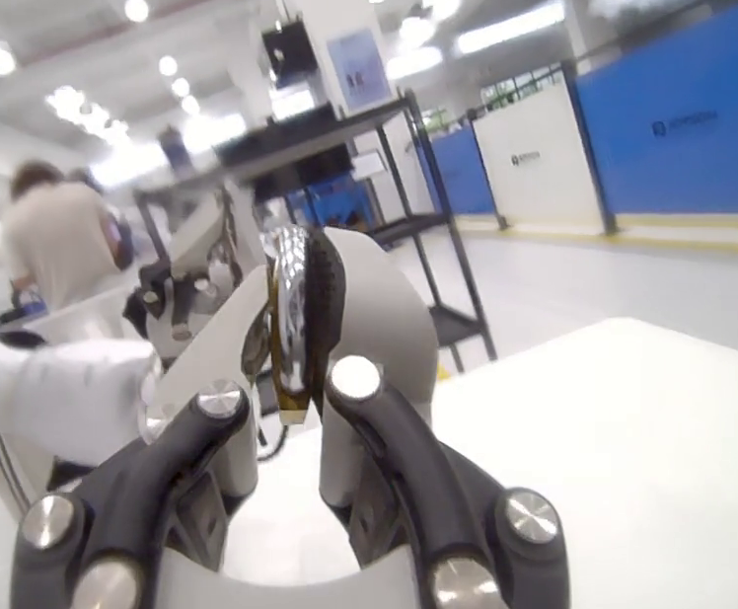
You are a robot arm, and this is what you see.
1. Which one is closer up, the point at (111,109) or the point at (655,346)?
The point at (655,346).
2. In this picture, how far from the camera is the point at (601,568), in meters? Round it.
Around 0.4 metres.
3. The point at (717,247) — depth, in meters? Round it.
Around 2.4 metres.
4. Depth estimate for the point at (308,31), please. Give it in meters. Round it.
Around 3.3 metres.
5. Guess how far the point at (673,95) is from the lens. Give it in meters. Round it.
Around 2.4 metres.
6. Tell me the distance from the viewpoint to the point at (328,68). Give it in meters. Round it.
Around 3.3 metres.
